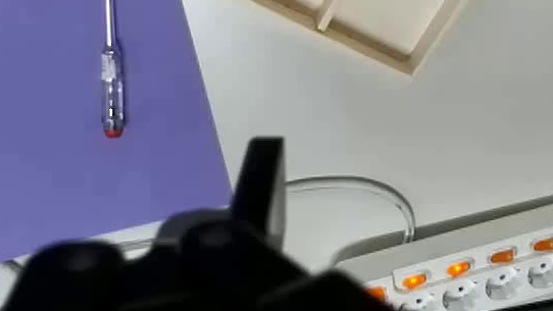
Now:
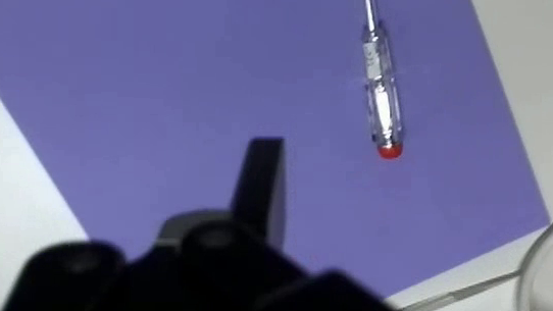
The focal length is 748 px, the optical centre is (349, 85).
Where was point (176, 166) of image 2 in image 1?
out of view
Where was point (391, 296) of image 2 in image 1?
[103, 233]
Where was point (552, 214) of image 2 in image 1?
hidden
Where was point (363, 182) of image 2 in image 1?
[91, 149]
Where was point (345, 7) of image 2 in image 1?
[92, 24]
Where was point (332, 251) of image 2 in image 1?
[60, 194]
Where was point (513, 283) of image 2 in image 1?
hidden
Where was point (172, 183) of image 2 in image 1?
out of view
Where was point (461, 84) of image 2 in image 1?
[176, 94]
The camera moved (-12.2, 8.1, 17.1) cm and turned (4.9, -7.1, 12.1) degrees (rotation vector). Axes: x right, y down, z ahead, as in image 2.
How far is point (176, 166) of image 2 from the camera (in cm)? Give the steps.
Same point in image 1: out of view, so can't triangulate
Depth ≈ 43.2 cm
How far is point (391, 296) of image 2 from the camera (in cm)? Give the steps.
Same point in image 1: (103, 233)
Lens distortion: small
Without the rotation = (103, 233) rotated by (-4.9, 7.1, -12.1) degrees = (240, 334)
Parallax in x = 240 - 391 = -151 px
Pixels from centre = 240 - 349 = -109 px
Depth = (focal length × move right - pixels from centre × move ahead) / parallax = (748 × (-12.2) - (-109) × 17.1) / (-151) = (-9125.6 - (-1863.9)) / (-151) = -7261.7 / (-151) = 48.1 cm
